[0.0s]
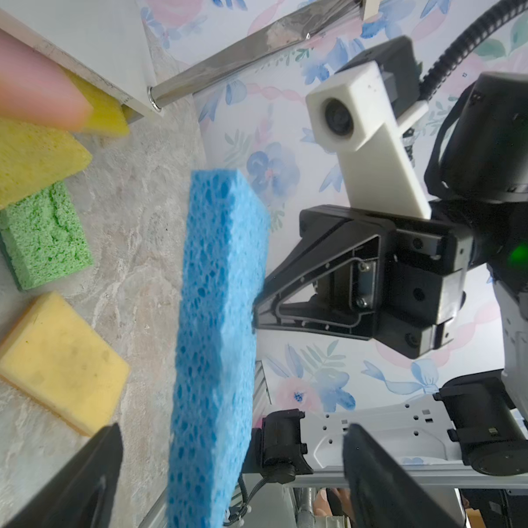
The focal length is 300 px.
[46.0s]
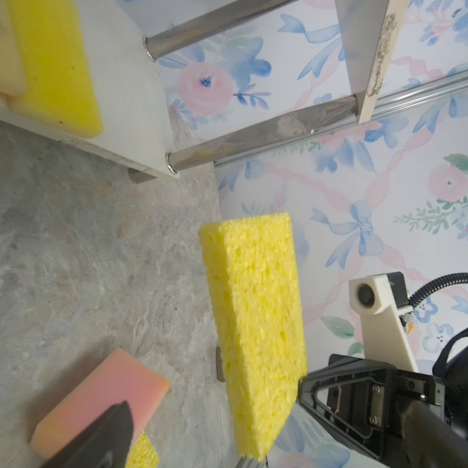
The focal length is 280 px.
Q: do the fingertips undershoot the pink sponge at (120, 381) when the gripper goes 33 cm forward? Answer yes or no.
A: no
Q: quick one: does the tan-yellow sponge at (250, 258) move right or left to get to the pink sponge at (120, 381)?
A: left
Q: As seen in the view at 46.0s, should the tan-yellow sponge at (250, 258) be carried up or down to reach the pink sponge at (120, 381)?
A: down
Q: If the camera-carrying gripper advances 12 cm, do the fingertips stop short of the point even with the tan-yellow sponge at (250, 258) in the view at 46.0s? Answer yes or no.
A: no
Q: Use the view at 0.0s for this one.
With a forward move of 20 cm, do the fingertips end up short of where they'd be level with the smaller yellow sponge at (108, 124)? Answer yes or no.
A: yes
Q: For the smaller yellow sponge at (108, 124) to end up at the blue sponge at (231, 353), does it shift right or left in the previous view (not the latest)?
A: right
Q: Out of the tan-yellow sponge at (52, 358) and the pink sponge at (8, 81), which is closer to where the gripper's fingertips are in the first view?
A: tan-yellow sponge
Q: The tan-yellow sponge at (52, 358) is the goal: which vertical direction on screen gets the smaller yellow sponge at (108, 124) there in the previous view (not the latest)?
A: down
